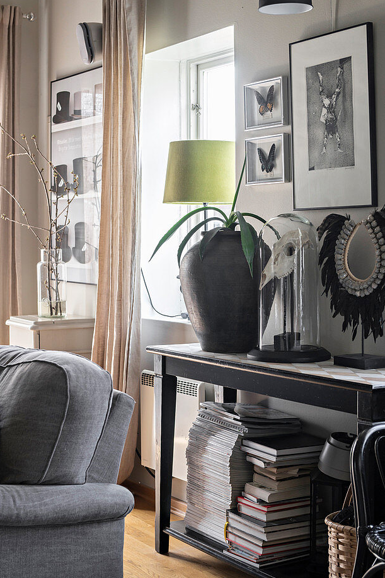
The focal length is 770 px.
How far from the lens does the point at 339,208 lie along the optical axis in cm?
263

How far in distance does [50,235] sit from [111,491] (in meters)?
2.36

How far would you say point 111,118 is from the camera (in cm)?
369

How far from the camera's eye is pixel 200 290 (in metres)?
2.74

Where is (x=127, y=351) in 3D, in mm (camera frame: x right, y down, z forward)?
(-300, 287, 3557)

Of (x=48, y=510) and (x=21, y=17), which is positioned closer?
(x=48, y=510)

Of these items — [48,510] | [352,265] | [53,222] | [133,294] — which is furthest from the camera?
[53,222]

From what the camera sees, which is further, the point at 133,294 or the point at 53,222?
the point at 53,222

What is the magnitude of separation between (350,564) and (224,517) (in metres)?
0.61

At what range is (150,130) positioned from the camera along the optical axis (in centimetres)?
382

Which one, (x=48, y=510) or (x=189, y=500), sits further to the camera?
(x=189, y=500)

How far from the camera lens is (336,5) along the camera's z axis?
104 inches

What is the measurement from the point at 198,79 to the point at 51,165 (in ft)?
3.71

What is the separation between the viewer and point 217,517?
2.73 meters

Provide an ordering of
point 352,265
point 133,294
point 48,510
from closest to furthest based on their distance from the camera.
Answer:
point 48,510
point 352,265
point 133,294

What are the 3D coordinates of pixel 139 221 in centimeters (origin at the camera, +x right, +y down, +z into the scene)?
(-24, -31, 355)

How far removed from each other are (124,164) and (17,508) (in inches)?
82.0

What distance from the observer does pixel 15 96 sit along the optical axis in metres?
4.60

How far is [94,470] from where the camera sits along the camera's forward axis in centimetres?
204

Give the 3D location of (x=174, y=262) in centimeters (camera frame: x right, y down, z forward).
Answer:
(-9, -13, 378)

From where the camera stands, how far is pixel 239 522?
261 centimetres

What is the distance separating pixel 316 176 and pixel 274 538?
1237 millimetres

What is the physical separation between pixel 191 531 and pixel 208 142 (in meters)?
1.49
